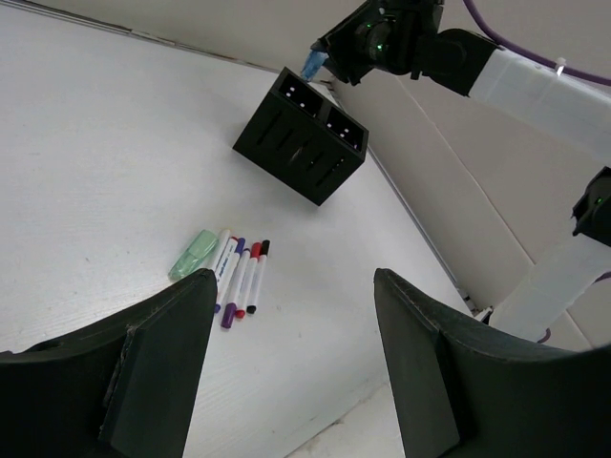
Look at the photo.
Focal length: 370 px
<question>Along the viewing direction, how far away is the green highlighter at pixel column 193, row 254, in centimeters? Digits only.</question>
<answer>46.5</answer>
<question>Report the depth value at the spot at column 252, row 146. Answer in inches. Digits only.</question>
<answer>24.6</answer>
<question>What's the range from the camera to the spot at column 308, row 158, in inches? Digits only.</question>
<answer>24.6</answer>
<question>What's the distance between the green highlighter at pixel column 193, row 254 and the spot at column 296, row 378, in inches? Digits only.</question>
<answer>7.9</answer>
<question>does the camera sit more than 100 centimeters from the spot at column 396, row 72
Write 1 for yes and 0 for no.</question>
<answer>0</answer>
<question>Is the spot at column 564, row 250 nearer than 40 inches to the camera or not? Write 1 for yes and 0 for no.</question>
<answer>1</answer>
